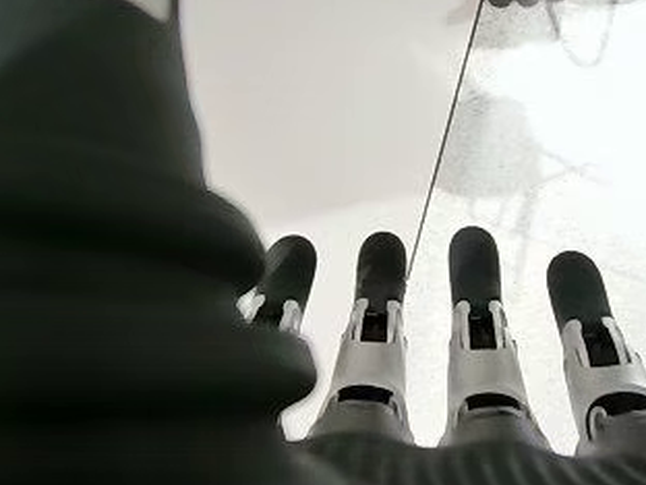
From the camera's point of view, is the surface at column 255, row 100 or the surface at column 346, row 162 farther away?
surface at column 346, row 162
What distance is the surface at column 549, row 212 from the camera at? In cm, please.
59.5
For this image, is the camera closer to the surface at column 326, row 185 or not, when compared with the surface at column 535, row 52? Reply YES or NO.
YES.
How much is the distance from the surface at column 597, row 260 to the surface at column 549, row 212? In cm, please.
6.0
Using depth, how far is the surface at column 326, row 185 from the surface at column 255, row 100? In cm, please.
11.8
